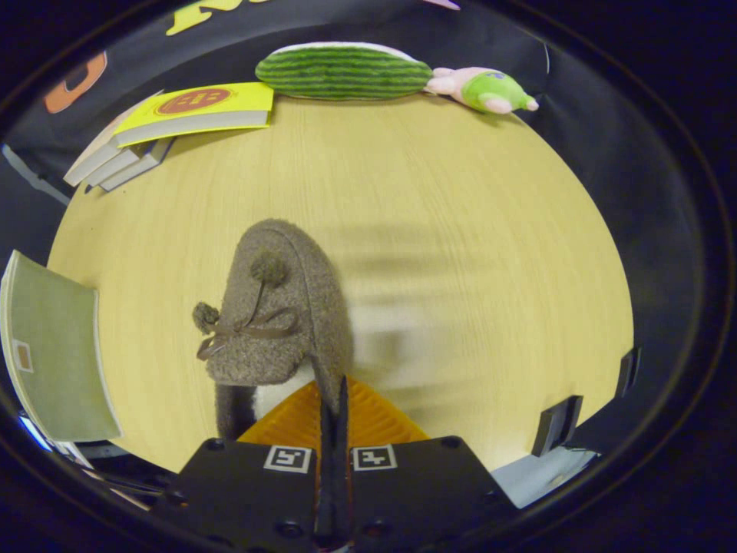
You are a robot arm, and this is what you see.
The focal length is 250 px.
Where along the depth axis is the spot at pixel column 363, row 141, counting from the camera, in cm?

About 28.2 centimetres

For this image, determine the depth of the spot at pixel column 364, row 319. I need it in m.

About 0.213 metres

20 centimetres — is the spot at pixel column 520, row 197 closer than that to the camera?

No

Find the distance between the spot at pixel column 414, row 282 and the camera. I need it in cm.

About 22.4 centimetres

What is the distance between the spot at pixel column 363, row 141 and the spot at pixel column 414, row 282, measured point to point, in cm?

About 21.7 centimetres

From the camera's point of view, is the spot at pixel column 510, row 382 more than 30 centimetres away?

No

